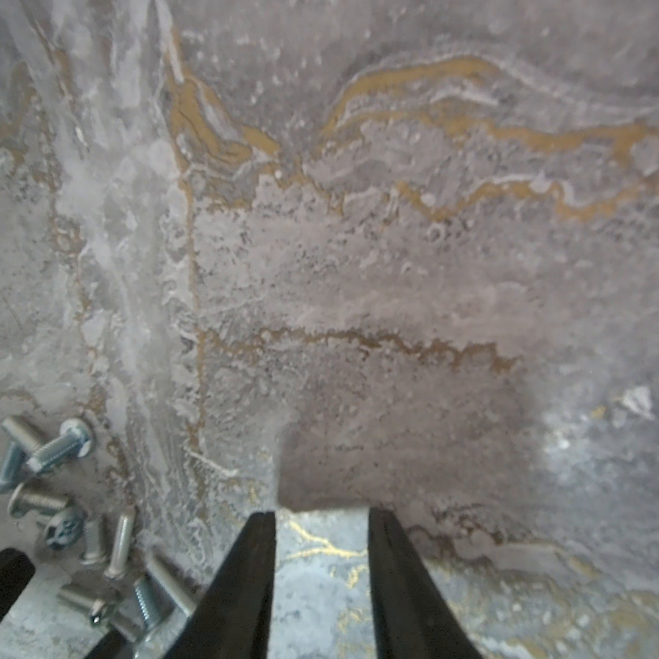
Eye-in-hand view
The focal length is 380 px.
required lateral move for the small silvery screw located at x=1, y=480 - left
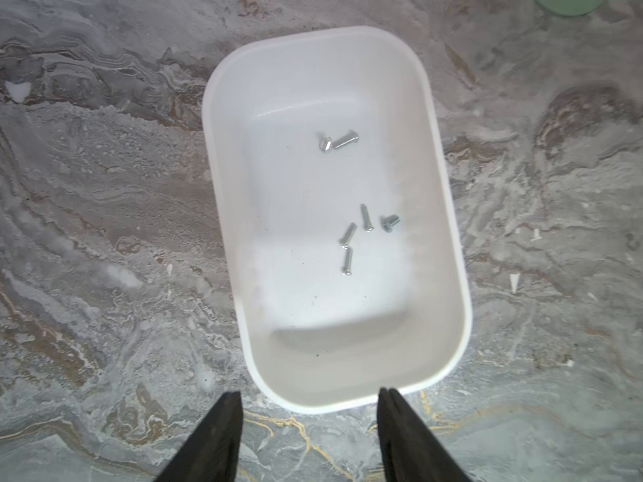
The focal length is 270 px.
required lateral move for the shallow white plastic storage box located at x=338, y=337 - right
